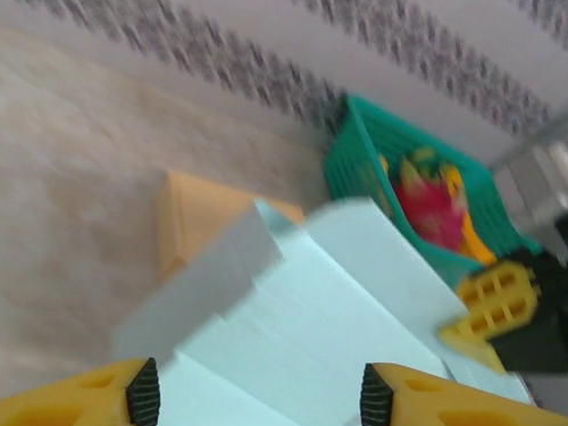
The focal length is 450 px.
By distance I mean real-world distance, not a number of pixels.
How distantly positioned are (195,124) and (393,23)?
0.27 meters

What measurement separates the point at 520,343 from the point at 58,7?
1.623ft

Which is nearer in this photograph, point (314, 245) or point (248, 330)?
point (314, 245)

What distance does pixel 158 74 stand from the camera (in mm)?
528

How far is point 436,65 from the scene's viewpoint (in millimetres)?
618

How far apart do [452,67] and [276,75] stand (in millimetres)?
249

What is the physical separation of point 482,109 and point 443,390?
0.71 metres

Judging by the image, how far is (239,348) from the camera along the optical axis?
0.26 metres

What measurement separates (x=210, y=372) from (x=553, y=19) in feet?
2.06

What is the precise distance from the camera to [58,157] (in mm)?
385

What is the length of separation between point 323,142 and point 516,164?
0.48 m

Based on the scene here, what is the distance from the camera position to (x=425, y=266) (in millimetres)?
239

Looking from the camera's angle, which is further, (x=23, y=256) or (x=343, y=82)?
(x=343, y=82)

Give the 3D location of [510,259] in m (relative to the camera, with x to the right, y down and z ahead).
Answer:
(0.128, 0.026, 0.260)

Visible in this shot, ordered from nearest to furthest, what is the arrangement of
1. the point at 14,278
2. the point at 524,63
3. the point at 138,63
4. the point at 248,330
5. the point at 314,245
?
the point at 314,245 → the point at 248,330 → the point at 14,278 → the point at 138,63 → the point at 524,63

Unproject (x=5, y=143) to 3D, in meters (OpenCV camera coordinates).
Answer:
(-0.235, -0.058, 0.361)

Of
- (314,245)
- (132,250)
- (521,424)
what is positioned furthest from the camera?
(132,250)

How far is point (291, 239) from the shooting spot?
0.19 meters

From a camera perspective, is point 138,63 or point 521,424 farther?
point 138,63

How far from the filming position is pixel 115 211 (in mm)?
387

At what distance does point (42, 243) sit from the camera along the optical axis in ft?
1.07

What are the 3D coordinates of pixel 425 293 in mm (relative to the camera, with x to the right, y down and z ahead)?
(79, 45, 254)

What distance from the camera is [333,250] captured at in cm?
22.8
